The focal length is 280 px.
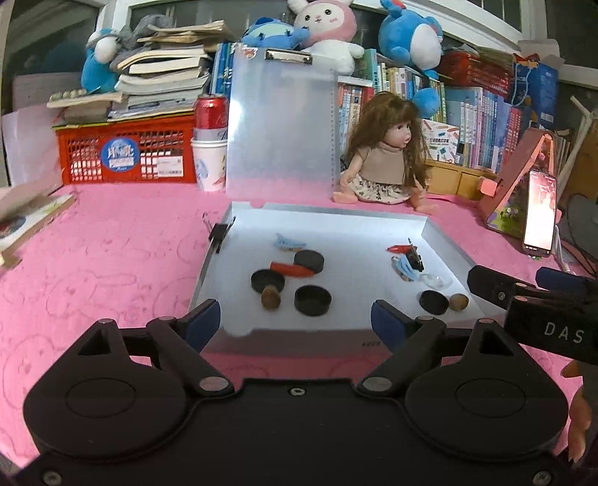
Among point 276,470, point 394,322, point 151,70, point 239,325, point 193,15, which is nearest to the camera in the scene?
point 276,470

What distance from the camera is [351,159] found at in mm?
557

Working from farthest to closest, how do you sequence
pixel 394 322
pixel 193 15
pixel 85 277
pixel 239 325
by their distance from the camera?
pixel 193 15 > pixel 85 277 > pixel 239 325 > pixel 394 322

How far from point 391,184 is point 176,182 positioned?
1.477 ft

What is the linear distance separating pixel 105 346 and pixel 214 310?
5.9 centimetres

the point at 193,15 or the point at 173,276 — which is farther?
the point at 193,15

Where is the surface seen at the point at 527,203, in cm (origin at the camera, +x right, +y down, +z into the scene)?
(44.6, -6.3, 40.2)

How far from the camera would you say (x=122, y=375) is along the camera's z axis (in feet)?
0.178

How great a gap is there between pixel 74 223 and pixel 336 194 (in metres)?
0.467

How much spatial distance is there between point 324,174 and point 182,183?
0.965ft

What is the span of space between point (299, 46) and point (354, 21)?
175 mm

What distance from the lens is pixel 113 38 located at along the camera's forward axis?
1.304ft

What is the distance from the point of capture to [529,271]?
35.1cm

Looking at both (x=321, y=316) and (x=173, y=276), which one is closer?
(x=321, y=316)

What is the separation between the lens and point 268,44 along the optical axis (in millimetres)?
503

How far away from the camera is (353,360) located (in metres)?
0.201

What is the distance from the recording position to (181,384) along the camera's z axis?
60 mm

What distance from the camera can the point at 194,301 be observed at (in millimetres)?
198

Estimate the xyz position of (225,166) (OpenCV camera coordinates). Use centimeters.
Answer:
(-13.6, -13.2, 50.5)

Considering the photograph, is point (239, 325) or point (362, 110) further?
point (362, 110)

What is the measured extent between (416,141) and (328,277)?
39.1 cm

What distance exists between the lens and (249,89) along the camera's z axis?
0.486 meters

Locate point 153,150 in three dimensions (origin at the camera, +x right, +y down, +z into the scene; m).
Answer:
(-0.305, -0.180, 0.515)
